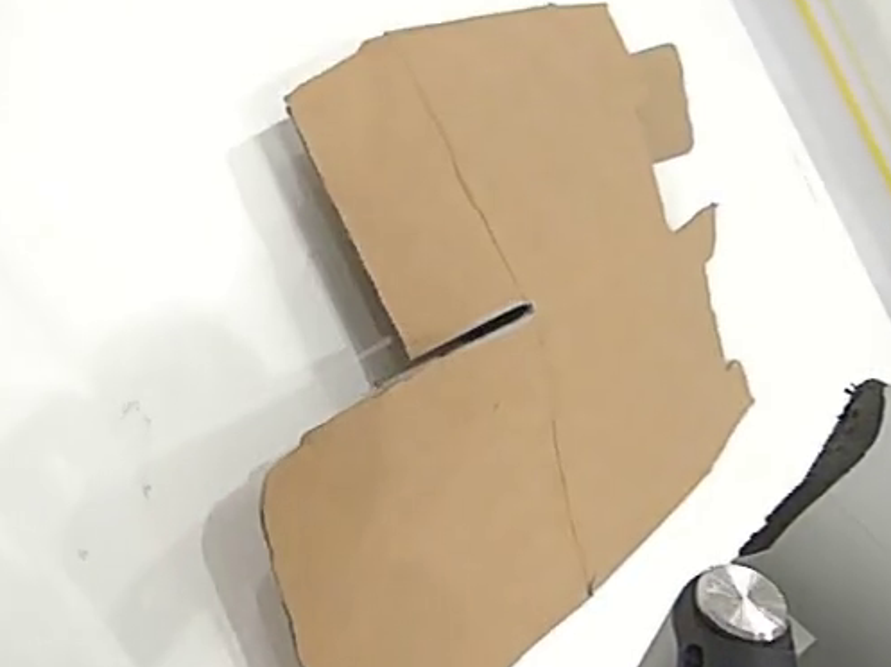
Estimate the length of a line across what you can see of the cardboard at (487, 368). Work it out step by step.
True size: about 16.2 cm
Edge pixels: (420, 29), (541, 636)
Size in the image = sqrt((541 - 420)^2 + (636 - 29)^2) = 619 px
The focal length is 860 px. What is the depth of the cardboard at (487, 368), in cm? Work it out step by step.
Distance = focal length * true size / size in the image = 860 * 16.2 / 619 = 22.5 cm
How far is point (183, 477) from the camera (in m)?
0.180
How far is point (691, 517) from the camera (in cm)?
28.0
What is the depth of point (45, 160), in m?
0.180
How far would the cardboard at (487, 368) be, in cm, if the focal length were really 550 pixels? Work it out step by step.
Distance = focal length * true size / size in the image = 550 * 16.2 / 619 = 14.4 cm
